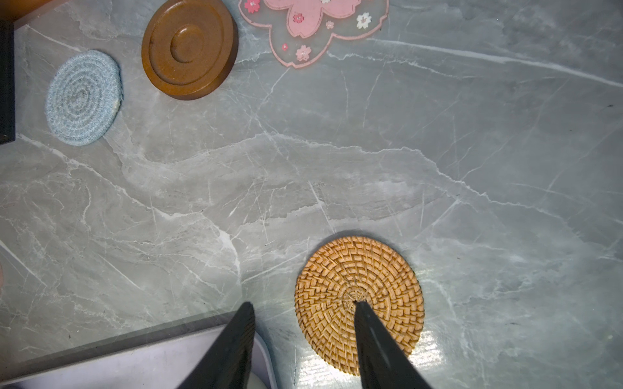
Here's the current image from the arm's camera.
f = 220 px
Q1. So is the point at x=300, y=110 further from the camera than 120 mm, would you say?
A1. yes

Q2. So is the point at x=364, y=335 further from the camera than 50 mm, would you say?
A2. yes

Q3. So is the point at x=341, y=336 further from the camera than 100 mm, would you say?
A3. yes

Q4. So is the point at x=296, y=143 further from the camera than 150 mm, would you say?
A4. yes

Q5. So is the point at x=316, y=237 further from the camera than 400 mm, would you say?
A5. no

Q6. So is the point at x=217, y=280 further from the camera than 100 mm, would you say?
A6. yes

